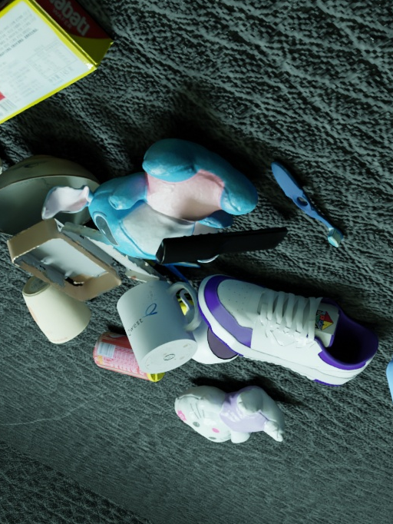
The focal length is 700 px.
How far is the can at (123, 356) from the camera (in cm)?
125.6
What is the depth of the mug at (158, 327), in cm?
95.2
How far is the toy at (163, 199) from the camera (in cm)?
75.9
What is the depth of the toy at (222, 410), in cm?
127.2
